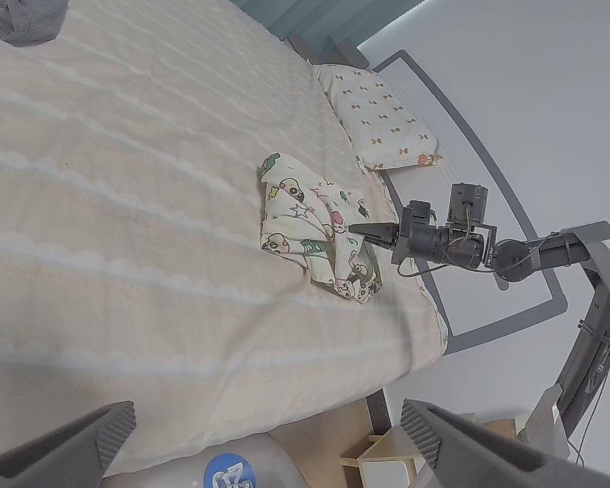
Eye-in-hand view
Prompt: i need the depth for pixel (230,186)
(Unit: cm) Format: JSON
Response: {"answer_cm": 38.1}

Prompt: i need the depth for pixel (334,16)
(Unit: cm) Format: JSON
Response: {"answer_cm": 148.9}

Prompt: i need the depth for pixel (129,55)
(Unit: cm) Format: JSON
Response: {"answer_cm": 33.1}

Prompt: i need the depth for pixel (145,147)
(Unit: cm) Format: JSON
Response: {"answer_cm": 28.6}

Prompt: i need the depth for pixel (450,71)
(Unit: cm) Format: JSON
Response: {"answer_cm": 125.1}

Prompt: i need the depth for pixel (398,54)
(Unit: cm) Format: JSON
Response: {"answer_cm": 142.4}

